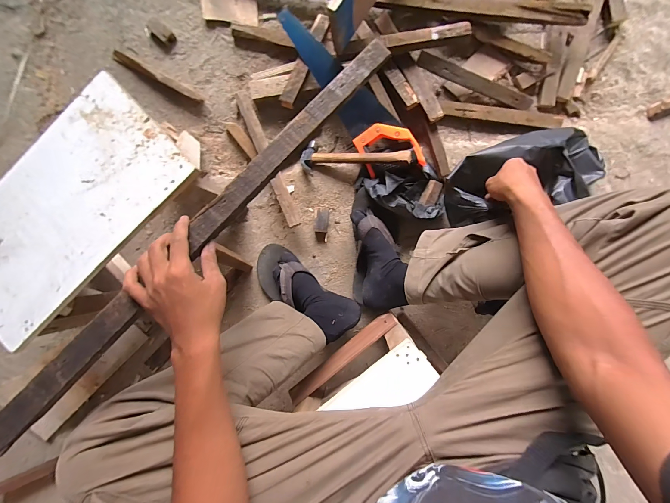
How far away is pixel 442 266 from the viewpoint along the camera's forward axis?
51.5cm

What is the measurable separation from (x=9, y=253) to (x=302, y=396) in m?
0.568

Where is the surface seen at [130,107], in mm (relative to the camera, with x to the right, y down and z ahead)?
(-319, -224, 454)

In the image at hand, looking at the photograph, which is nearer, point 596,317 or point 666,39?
point 596,317

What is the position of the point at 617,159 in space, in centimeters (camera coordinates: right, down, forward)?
(62.2, -20.2, 64.1)

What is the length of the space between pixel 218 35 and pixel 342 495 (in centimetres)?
93.7

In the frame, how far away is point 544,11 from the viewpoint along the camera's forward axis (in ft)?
1.917

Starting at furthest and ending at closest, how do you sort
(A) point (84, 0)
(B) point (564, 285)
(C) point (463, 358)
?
(A) point (84, 0), (C) point (463, 358), (B) point (564, 285)

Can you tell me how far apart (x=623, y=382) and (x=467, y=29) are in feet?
2.148

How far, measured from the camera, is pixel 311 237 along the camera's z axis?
0.702 meters

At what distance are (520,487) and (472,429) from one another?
91 mm

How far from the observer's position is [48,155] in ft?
1.544

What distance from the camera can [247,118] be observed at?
671 millimetres

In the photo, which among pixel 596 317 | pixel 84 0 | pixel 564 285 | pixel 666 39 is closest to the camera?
pixel 596 317

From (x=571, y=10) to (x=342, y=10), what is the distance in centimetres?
45.3

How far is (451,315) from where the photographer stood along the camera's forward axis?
2.273 ft

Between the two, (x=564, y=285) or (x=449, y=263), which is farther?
(x=449, y=263)

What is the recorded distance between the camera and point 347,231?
0.696m

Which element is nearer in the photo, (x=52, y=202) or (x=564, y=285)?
(x=564, y=285)

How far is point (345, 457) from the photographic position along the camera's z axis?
37.5 cm

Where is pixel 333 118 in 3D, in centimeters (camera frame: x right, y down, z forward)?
(-0.5, -32.2, 70.2)

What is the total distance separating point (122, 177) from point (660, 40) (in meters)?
1.102

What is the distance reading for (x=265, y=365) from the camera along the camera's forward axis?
0.476m
